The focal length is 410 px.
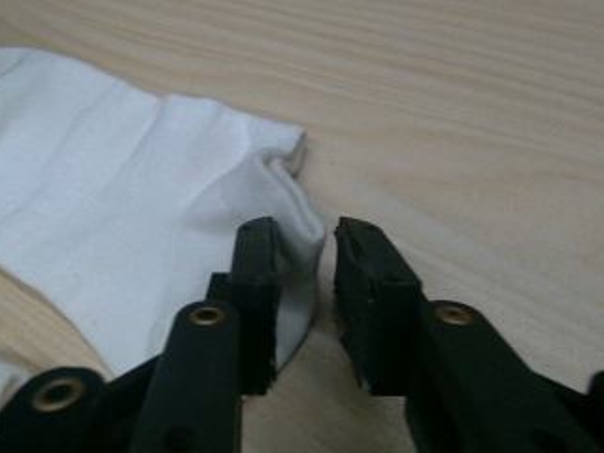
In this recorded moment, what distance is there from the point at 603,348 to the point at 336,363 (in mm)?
63

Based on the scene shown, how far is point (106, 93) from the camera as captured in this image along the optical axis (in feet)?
0.522

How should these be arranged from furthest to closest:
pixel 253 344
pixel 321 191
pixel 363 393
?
pixel 321 191, pixel 363 393, pixel 253 344

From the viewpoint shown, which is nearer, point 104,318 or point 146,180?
point 104,318

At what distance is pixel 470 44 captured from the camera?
0.159 m

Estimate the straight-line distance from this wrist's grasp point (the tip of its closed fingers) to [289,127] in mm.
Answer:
42

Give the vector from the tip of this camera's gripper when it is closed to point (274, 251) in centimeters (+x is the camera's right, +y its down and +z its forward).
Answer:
(-0.6, -0.1, -2.6)

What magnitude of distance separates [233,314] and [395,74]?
119mm

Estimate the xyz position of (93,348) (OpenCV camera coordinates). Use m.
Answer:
(-0.048, 0.028, 0.090)

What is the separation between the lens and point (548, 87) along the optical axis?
0.146 m

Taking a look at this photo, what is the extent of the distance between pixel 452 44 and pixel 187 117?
0.338 ft

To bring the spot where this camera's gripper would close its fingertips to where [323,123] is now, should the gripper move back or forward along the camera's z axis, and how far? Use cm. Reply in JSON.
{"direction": "forward", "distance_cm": 3.1}

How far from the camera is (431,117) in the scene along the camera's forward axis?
0.467ft

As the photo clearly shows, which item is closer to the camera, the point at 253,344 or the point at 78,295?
the point at 253,344

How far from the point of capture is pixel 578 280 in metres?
0.112

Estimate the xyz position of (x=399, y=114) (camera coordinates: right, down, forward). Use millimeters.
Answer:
(33, -39, 144)

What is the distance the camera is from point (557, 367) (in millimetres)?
102

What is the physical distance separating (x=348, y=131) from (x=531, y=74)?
6.8 cm

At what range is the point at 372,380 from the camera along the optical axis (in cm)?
7.5

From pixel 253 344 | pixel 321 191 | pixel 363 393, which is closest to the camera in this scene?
pixel 253 344

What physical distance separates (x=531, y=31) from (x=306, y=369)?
0.149 metres

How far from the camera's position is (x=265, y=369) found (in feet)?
0.245

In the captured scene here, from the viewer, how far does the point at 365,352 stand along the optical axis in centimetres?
7.6

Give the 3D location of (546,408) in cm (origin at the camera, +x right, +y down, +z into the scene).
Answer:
(3.0, 2.3, 5.3)

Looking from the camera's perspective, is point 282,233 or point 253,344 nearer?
point 253,344

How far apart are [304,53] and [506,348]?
13.5 cm

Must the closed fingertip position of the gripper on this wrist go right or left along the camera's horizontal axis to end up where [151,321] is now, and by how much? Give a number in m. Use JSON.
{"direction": "left", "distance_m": 0.035}
